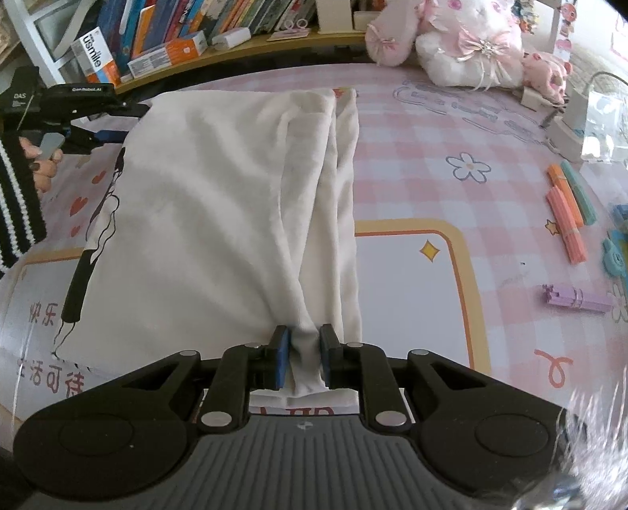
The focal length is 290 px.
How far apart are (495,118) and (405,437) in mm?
359

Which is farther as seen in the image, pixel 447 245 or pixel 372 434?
pixel 447 245

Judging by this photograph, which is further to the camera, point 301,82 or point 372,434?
point 301,82

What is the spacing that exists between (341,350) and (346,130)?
19.1 centimetres

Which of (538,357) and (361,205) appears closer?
(538,357)

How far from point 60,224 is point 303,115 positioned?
32.7 cm

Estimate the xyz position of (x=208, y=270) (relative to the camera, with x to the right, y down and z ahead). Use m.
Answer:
(-0.064, 0.009, 0.173)

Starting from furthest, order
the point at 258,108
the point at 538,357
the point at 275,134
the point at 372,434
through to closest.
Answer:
the point at 258,108 > the point at 275,134 > the point at 538,357 > the point at 372,434

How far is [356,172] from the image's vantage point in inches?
9.60

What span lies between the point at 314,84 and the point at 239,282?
0.301m

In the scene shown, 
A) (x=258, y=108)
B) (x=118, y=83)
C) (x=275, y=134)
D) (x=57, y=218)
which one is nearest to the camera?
(x=275, y=134)

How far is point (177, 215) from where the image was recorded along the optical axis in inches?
7.72

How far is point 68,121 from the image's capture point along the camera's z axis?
232mm

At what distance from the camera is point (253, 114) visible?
0.247 meters

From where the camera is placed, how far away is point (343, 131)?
22.7 cm

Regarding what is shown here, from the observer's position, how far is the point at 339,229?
177 mm

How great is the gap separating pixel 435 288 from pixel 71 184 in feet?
1.563

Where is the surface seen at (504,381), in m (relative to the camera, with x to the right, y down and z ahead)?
(0.118, 0.076, 0.143)

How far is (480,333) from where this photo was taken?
0.162 m

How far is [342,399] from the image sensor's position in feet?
0.443

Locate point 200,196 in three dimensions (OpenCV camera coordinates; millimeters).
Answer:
(-81, -42, 200)

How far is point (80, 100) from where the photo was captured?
208 millimetres

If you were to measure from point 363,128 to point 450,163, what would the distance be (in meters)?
0.094
